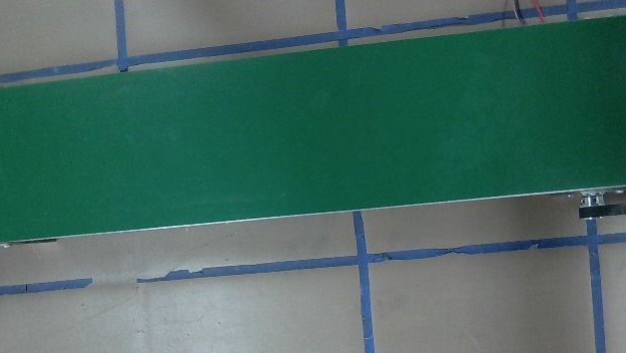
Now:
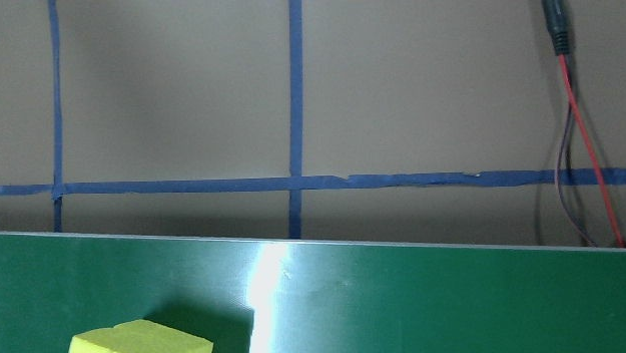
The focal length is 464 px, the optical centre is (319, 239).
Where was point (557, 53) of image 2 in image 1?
out of view
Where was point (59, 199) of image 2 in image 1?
[127, 69]
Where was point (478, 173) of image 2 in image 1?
[466, 16]
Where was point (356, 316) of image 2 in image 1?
[423, 83]
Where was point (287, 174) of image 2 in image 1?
[336, 29]
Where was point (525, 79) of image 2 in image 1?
out of view
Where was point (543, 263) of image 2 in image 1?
[528, 34]
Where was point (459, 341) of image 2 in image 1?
[488, 86]
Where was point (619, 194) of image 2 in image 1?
[546, 21]
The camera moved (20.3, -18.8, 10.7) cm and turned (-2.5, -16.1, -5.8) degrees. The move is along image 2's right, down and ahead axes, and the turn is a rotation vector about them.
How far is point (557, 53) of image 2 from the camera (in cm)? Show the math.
Match in image 1: out of view, so can't triangulate
Depth by eye ≈ 28.5 cm
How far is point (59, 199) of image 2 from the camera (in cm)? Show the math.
Match in image 1: (127, 69)
Lens distortion: small
Without the rotation = (127, 69) rotated by (2.5, 16.1, 5.8) degrees = (283, 46)
Parallax in x = 283 - 59 = 224 px
Pixels from centre = 283 - 319 = -36 px
Depth = (focal length · move right - pixels from centre · move ahead) / parallax = (464 · 20.3 - (-36) · 10.7) / 224 = (9419.2 - (-385.2)) / 224 = 9804.4 / 224 = 43.8 cm
